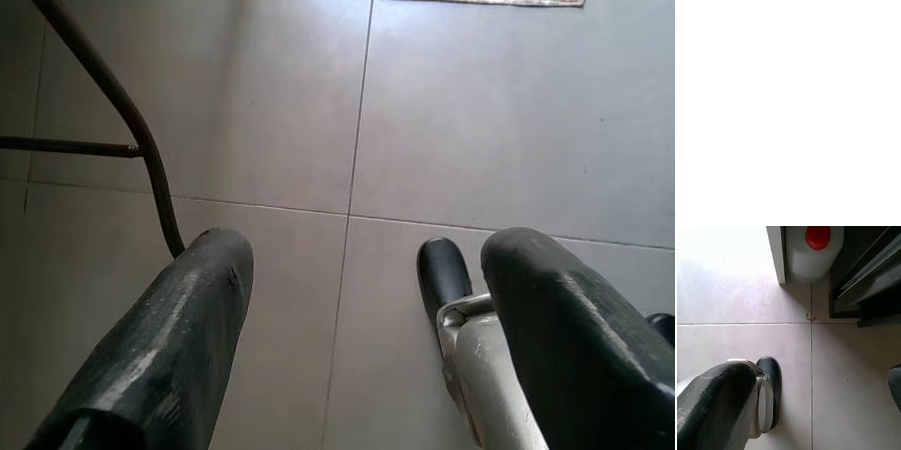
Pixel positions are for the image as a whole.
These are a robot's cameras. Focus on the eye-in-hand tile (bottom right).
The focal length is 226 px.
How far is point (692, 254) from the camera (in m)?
0.583
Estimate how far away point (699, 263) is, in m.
0.585
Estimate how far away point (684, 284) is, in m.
0.589
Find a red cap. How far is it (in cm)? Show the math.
Pixel: (813, 241)
Opposite edges: (805, 231), (830, 237)
Apparent size = sqrt((830 - 805)^2 + (237 - 231)^2) = 26 px
Actual size ≈ 4.4 cm
Distance = focal length * actual size / apparent size = 226 * 4.4 / 26 = 38.2 cm
